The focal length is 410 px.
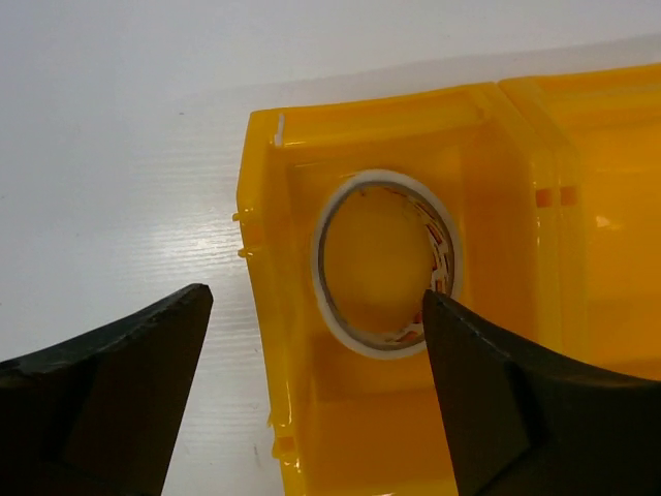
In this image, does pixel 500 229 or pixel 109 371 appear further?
pixel 500 229

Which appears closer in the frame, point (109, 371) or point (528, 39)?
point (109, 371)

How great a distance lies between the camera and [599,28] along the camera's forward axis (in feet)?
0.72

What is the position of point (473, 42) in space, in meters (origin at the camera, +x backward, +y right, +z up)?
(-0.220, 0.078, 0.114)

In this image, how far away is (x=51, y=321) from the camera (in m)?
0.24

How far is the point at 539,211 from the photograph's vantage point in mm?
153

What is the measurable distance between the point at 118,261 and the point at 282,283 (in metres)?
0.12

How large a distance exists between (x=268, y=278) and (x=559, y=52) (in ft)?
0.66

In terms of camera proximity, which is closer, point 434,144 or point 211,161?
point 434,144

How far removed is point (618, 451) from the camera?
5.4cm

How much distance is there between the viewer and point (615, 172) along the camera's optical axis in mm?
225

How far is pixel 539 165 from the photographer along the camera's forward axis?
152 mm

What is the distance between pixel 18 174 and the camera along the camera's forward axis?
231mm

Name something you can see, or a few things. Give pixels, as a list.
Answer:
- beige tape ring (442,248)

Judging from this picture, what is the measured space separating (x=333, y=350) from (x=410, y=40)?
0.590ft

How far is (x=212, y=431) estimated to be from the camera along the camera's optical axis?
0.825 feet

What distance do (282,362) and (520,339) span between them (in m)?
0.10

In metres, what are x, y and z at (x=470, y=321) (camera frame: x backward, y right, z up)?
(-0.108, 0.037, -0.019)
